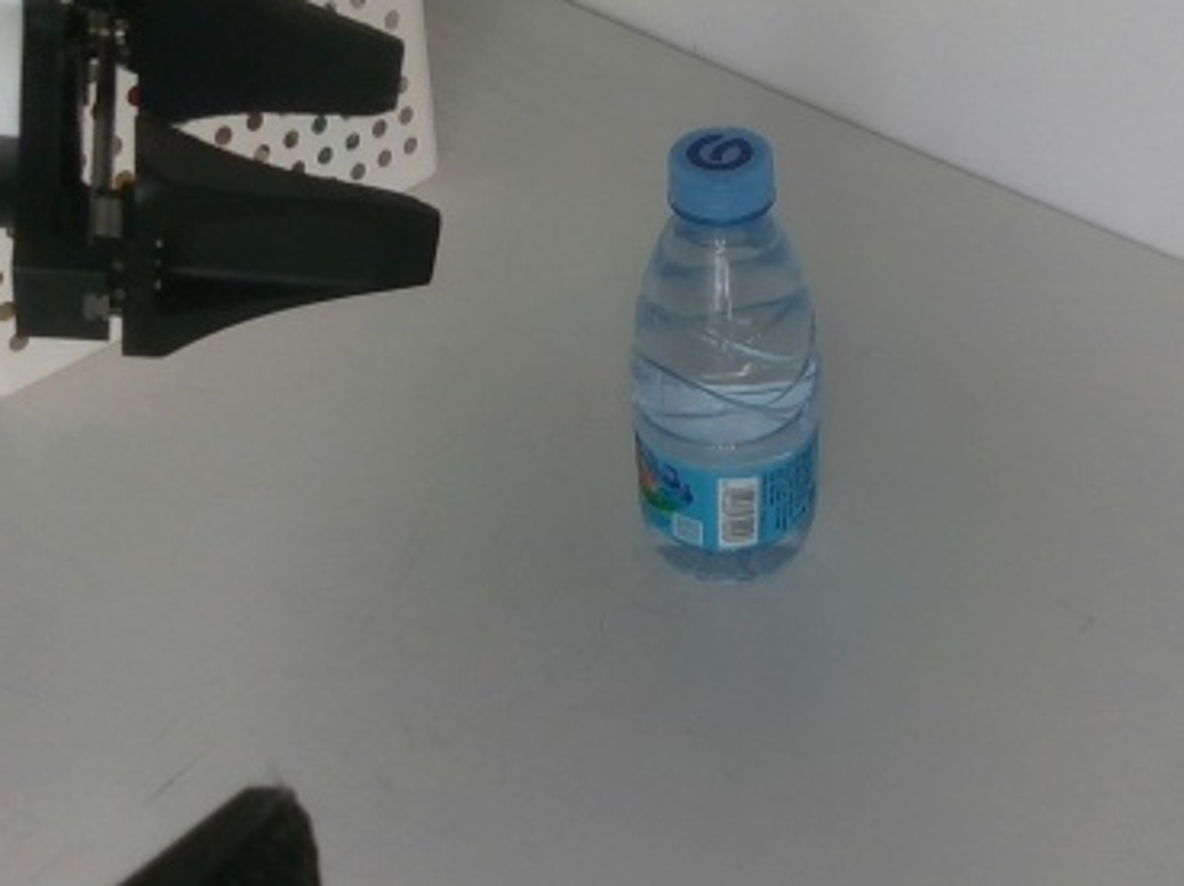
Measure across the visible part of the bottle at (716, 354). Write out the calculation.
Actual span ≈ 5.7 cm
Opposite edges: (636, 354), (816, 354)
Span in pixels = 816 − 636 = 180 px
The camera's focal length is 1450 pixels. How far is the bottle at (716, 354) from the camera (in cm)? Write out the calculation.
Depth = focal length × actual span ÷ span in pixels = 1450 × 5.7 ÷ 180 = 45.9 cm
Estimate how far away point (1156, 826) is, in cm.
45.7
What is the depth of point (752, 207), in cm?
42.4
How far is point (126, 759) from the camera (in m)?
0.483
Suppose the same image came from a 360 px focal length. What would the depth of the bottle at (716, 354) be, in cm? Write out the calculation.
Depth = focal length × actual span ÷ span in pixels = 360 × 5.7 ÷ 180 = 11.4 cm
